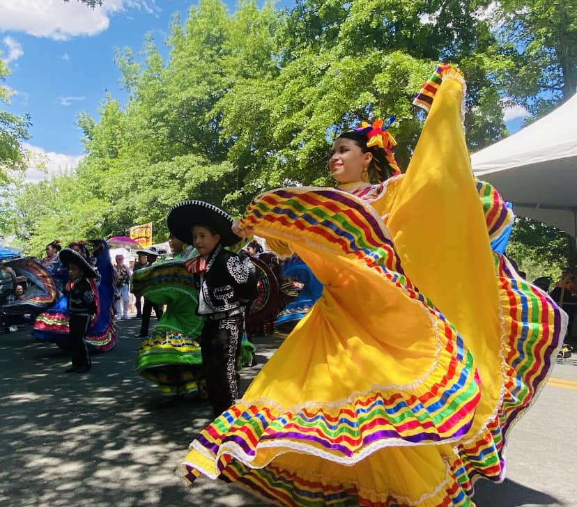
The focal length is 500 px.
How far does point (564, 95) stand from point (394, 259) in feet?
44.3

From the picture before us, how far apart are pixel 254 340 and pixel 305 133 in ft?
21.9

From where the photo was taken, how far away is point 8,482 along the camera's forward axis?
3105 millimetres

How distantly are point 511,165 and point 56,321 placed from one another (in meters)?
7.20

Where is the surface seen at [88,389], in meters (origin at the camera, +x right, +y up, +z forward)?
(-2.22, -1.51, 5.56)

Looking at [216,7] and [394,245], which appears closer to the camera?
[394,245]

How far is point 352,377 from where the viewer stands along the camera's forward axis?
1.94 m

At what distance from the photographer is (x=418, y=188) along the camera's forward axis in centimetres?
234

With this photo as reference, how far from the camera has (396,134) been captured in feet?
40.2

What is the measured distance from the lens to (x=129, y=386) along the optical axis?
5.70 metres

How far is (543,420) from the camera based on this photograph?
14.1 ft

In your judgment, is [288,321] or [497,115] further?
[497,115]

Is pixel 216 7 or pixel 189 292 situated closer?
pixel 189 292

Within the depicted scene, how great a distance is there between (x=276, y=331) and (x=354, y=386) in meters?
7.51

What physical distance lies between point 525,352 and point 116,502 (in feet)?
7.68

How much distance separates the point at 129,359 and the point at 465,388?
253 inches

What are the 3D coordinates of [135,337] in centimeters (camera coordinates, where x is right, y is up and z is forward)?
(-304, -167, 997)

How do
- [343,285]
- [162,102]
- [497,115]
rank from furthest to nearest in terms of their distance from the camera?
[162,102] > [497,115] > [343,285]

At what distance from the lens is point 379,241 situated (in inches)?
81.6

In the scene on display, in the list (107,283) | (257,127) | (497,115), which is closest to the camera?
(107,283)

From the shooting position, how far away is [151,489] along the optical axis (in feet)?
9.85

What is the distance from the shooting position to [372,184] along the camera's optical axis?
9.30ft

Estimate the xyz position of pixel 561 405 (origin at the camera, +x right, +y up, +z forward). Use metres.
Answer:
(2.61, -1.45, 4.79)
